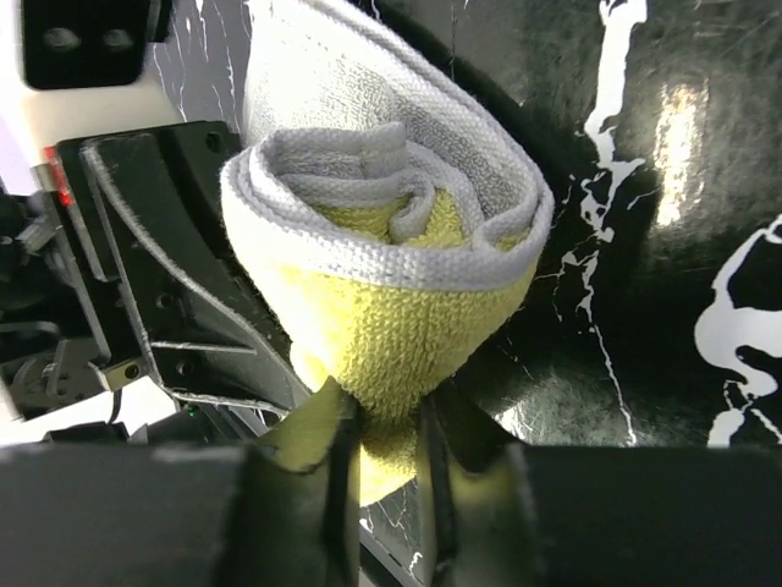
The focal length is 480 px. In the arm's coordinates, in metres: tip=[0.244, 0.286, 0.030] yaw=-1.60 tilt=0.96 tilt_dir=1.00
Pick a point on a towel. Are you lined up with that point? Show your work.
Towel: pixel (386, 214)
Spot straight below the gripper: (439, 339)
Gap right in the image ≈ 0.011 m, after correcting for the viewing angle (in raw pixels, the point is left of the landing spot)
Gap up in the image ≈ 0.050 m
Image right, in the arm's axes = (cos(yaw), sin(yaw)) = (cos(-1.60), sin(-1.60)) = (-0.029, -1.000)
Image up, in the arm's axes = (-sin(yaw), cos(yaw)) = (1.000, -0.029)
Move = gap right * image right + gap up * image up = 0.011 * (-0.029, -1.000) + 0.050 * (1.000, -0.029) = (0.050, -0.012) m
Goal = tip + move = (0.244, 0.286) + (0.050, -0.012) = (0.294, 0.274) m
Distance to move = sqrt(0.050^2 + (-0.012)^2) = 0.051 m
Lined up (within 0.02 m)? 0.051 >= 0.02, so no
